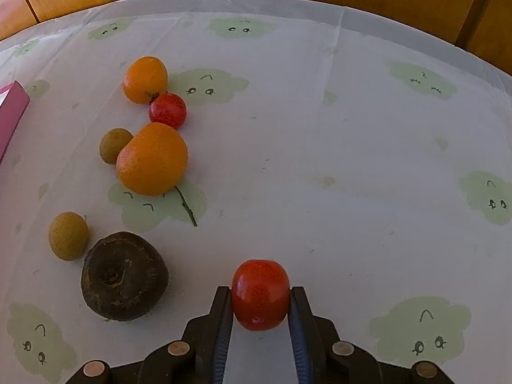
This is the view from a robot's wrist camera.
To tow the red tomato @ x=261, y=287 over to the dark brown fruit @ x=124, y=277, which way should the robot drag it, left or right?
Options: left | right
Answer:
left
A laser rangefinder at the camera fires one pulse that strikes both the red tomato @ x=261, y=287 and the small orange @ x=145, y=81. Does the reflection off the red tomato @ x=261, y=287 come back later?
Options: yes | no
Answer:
no
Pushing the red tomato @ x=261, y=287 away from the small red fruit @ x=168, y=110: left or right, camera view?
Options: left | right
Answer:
right
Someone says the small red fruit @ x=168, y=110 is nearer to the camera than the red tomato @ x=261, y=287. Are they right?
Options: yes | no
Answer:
no
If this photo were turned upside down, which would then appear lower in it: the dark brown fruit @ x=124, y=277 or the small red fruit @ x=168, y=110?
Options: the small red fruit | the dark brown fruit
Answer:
the small red fruit
